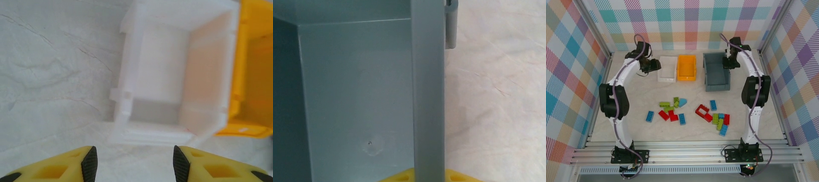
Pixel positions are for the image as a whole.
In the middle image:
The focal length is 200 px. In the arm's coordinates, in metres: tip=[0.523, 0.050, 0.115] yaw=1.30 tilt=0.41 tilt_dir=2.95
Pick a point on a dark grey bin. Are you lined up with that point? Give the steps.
Dark grey bin: at (354, 99)
Spot straight below the gripper: (430, 179)
Offset right in the image ~ -0.075 m
Offset up in the image ~ 0.036 m
Image right, in the arm's axes = (cos(yaw), sin(yaw)) = (cos(1.30), sin(1.30)) = (0.267, 0.964)
Image up, in the arm's axes = (-sin(yaw), cos(yaw)) = (-0.964, 0.267)
Move = offset right * image right + offset up * image up = -0.075 * (0.267, 0.964) + 0.036 * (-0.964, 0.267) = (-0.055, -0.063) m
Goal = tip + move = (0.523, 0.050) + (-0.055, -0.063) = (0.468, -0.013) m
Distance to move = sqrt((-0.055)**2 + (-0.063)**2) = 0.084 m
Lined up (within 0.02 m)? 0.084 >= 0.02, so no
